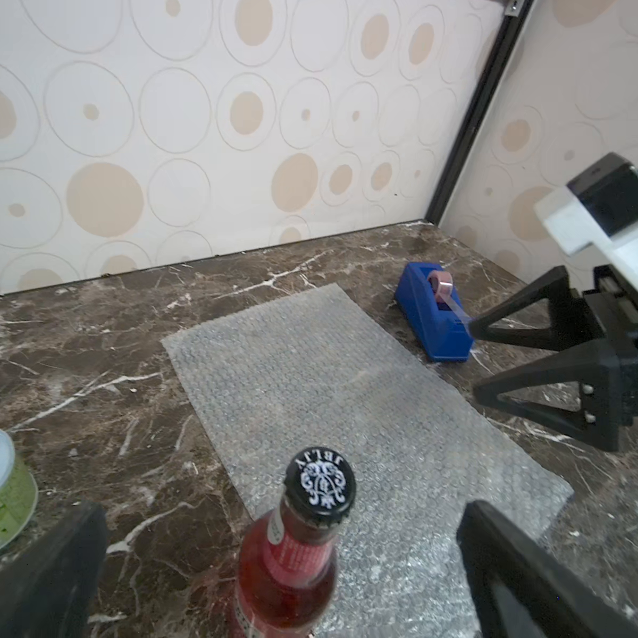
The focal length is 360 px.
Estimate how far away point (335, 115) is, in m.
0.647
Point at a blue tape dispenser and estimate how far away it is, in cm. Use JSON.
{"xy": [431, 315], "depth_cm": 51.2}
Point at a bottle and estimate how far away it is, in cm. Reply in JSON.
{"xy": [288, 557], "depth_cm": 15.3}
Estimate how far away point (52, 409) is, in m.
0.379
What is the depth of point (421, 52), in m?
0.662
